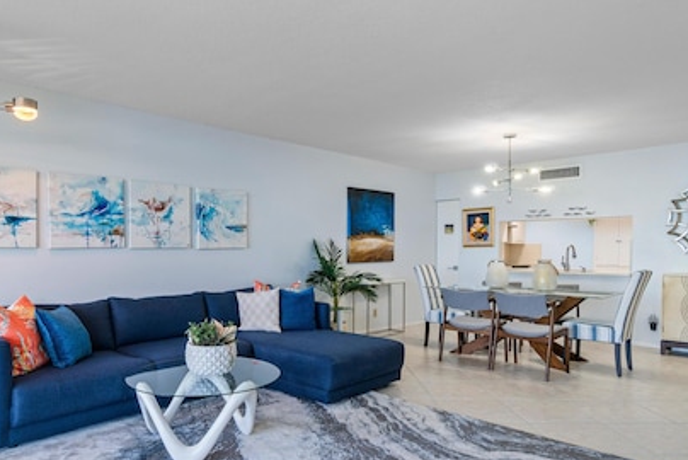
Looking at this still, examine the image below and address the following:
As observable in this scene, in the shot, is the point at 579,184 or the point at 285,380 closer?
the point at 285,380

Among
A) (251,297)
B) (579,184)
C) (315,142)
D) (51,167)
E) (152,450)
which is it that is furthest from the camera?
(579,184)

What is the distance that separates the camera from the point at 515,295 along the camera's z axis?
502 cm

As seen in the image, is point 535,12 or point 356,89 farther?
point 356,89

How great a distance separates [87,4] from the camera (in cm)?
253

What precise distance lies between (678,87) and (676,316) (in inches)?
120

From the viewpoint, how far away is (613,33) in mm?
3116

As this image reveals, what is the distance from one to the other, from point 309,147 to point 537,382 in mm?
3617

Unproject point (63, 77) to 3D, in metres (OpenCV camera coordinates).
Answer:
(-2.10, -1.13, 3.60)

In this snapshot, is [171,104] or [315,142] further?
[315,142]

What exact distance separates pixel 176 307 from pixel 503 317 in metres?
3.49

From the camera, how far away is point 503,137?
569cm

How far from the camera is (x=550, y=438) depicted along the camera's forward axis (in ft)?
10.6

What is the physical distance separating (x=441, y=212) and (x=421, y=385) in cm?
430

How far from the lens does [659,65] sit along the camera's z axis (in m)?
3.67

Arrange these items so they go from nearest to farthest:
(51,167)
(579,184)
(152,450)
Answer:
(152,450) < (51,167) < (579,184)

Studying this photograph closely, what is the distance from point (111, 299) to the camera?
400 cm

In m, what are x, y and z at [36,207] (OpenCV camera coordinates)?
(-2.48, -0.19, 3.79)

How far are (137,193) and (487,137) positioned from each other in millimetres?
3731

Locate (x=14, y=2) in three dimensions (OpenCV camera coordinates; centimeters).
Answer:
(-170, -117, 249)

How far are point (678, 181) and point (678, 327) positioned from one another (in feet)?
5.62

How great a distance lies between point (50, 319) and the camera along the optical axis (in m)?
3.16

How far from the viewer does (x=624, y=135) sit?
5.76 metres
